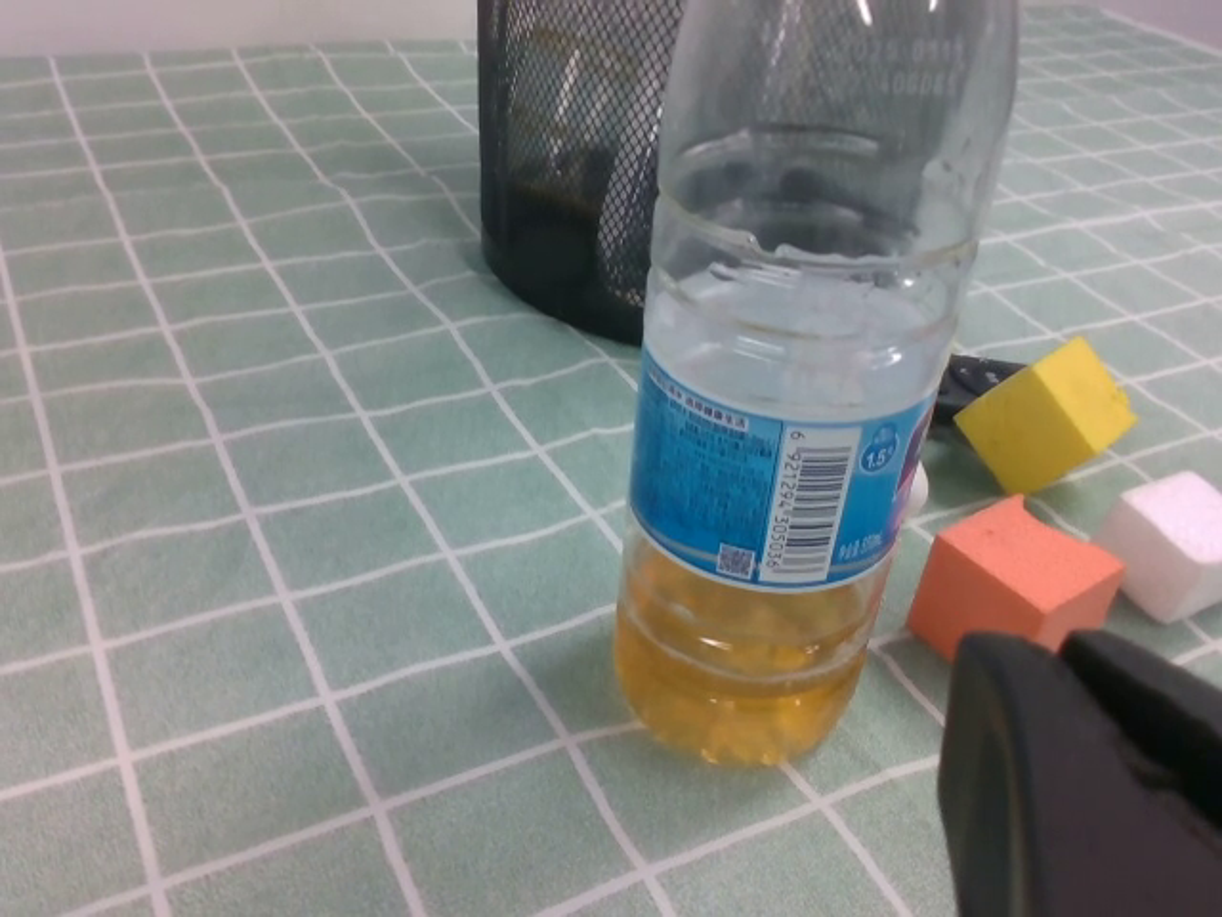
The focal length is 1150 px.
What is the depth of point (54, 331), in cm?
41.1
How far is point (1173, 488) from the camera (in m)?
0.34
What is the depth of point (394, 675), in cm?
29.3
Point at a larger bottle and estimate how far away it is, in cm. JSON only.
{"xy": [833, 128], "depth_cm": 19.4}
